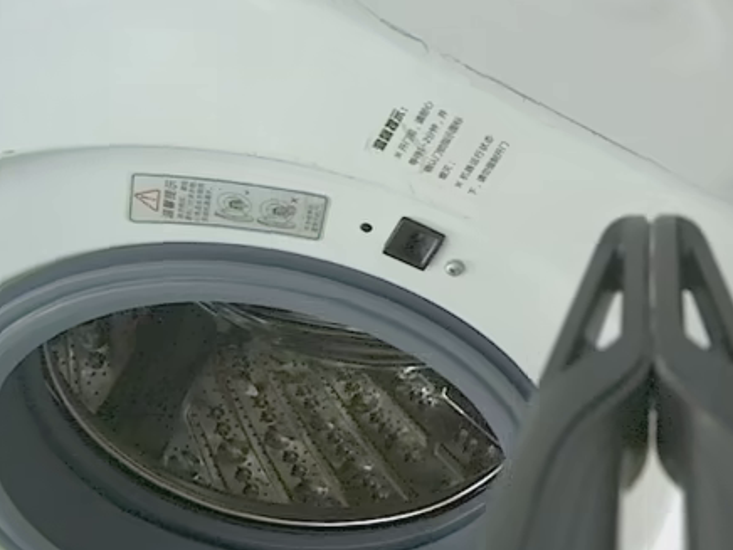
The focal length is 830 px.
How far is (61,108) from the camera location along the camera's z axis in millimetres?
359

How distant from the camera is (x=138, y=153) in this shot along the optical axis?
38.8 centimetres

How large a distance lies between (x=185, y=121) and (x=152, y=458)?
43.9 cm

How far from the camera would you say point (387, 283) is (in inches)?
16.43

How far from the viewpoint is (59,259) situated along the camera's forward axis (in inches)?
17.24

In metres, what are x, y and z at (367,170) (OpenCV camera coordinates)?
(0.001, -0.042, 0.350)

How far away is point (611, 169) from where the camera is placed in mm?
326

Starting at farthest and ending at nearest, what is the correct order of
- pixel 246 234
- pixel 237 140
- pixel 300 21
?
1. pixel 246 234
2. pixel 237 140
3. pixel 300 21

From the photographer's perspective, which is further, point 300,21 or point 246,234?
point 246,234

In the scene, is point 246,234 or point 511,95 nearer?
point 511,95

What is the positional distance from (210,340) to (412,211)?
55.2 centimetres

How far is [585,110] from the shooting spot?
332 millimetres

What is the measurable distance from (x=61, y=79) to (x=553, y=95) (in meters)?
0.18

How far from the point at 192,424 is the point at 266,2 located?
55.6 centimetres

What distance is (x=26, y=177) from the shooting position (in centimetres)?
40.4

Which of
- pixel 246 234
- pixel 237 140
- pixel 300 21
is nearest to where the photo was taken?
pixel 300 21

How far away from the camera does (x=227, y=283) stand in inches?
16.89

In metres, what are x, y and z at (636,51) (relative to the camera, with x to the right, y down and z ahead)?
(0.137, -0.118, 0.414)

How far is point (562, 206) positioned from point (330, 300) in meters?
0.13

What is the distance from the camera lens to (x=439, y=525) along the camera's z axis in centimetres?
65.5

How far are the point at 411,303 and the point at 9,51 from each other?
0.627 ft

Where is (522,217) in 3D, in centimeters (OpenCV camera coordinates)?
(6.3, -2.4, 34.9)
